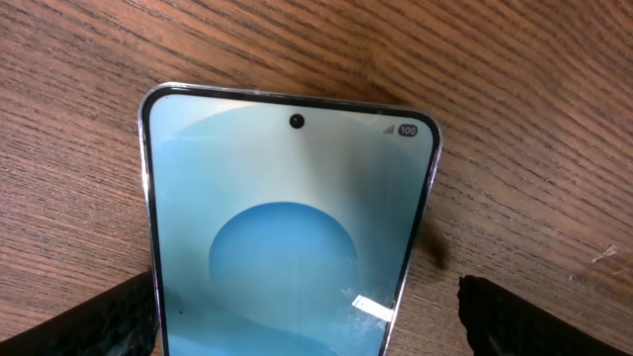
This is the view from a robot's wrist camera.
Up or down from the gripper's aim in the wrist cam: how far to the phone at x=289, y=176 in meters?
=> 0.037 m up
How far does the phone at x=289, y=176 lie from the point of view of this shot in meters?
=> Approximately 0.082 m
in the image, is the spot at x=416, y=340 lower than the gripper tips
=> Yes
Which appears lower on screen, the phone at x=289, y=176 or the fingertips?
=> The fingertips
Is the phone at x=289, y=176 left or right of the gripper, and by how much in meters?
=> 0.006 m to the left
